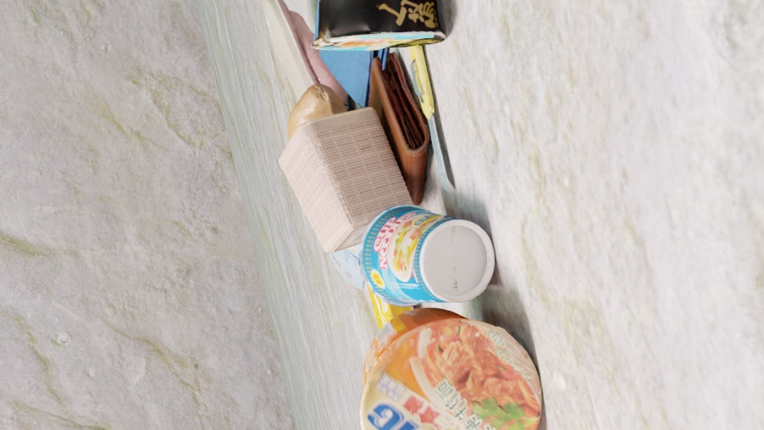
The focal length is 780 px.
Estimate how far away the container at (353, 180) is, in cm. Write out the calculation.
Endpoints: (311, 120), (361, 242)
Real size ~ 13.1 cm
Apparent size = sqrt((361 - 311)**2 + (242 - 120)**2) = 132 px
Depth = focal length * real size / apparent size = 780 * 13.1 / 132 = 77.4 cm
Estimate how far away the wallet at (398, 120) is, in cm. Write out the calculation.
Endpoints: (373, 58), (425, 178)
Real size ~ 13.2 cm
Apparent size = sqrt((425 - 373)**2 + (178 - 58)**2) = 131 px
Depth = focal length * real size / apparent size = 780 * 13.2 / 131 = 78.6 cm
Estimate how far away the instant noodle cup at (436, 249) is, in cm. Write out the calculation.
Endpoints: (361, 256), (495, 257)
Real size ~ 12.0 cm
Apparent size = sqrt((495 - 361)**2 + (257 - 256)**2) = 134 px
Depth = focal length * real size / apparent size = 780 * 12.0 / 134 = 69.9 cm
